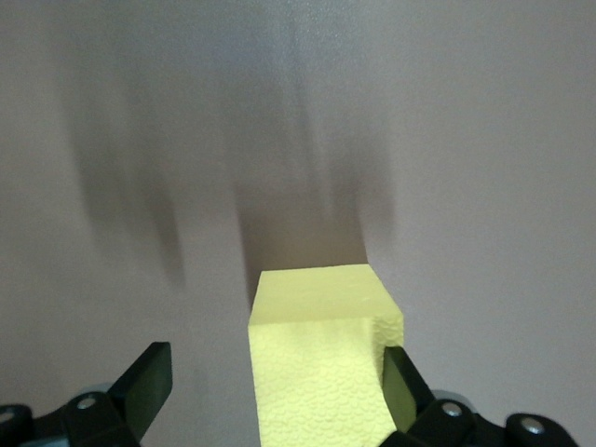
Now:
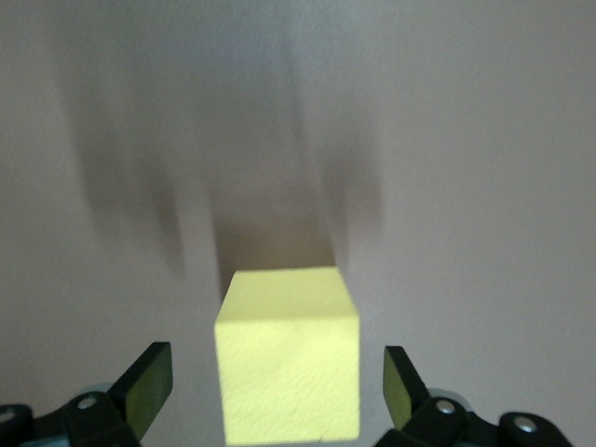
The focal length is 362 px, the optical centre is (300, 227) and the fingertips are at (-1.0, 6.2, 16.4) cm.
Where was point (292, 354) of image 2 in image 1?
[332, 356]
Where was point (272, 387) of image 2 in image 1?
[311, 392]
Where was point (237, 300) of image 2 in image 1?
[269, 300]
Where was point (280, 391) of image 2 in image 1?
[320, 396]
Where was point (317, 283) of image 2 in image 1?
[352, 281]
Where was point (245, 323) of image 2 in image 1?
[280, 324]
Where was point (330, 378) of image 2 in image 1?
[372, 381]
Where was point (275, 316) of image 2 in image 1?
[311, 316]
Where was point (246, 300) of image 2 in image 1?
[278, 300]
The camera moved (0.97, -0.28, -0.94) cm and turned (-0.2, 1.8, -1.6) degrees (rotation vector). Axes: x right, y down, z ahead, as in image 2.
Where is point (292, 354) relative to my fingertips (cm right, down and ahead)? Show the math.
Same point in image 1: (332, 356)
Lens distortion: small
Without the rotation = (332, 356) rotated by (0.2, -1.8, 1.6) degrees = (317, 355)
Parallax in x = 317 - 292 = 25 px
Pixels from centre = 317 - 300 = 17 px
Depth = (focal length * move right - pixels from centre * move ahead) / parallax = (362 * 0.97 - 17 * (-0.94)) / 25 = (351.14 - (-15.98)) / 25 = 367.12 / 25 = 14.7 cm
Right of the camera = (x - centre x) * depth / focal length = (292 - 300) * 14.7 / 362 = -0.3 cm
Down from the camera = (y - centre y) * depth / focal length = (354 - 227) * 14.7 / 362 = 5.2 cm
From the fingertips = (right, down, depth) - fingertips = (-0.3, 5.2, 14.7) - (-1.0, 6.2, 16.4) = (0.7, -1.0, -1.7) cm
If I closed now, would that point be between the fingertips? maybe
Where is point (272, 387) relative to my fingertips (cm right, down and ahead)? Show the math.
Same point in image 1: (311, 392)
Lens distortion: small
Without the rotation = (311, 392) rotated by (0.2, -1.8, 1.6) degrees = (295, 391)
Parallax in x = 295 - 272 = 23 px
Pixels from centre = 295 - 300 = -5 px
Depth = (focal length * move right - pixels from centre * move ahead) / parallax = (362 * 0.97 - (-5) * (-0.94)) / 23 = (351.14 - 4.7) / 23 = 346.44 / 23 = 15.1 cm
Right of the camera = (x - centre x) * depth / focal length = (272 - 300) * 15.1 / 362 = -1.2 cm
Down from the camera = (y - centre y) * depth / focal length = (387 - 227) * 15.1 / 362 = 6.7 cm
From the fingertips = (right, down, depth) - fingertips = (-1.2, 6.7, 15.1) - (-1.0, 6.2, 16.4) = (-0.2, 0.5, -1.3) cm
If I closed now, would that point be between the fingertips? yes
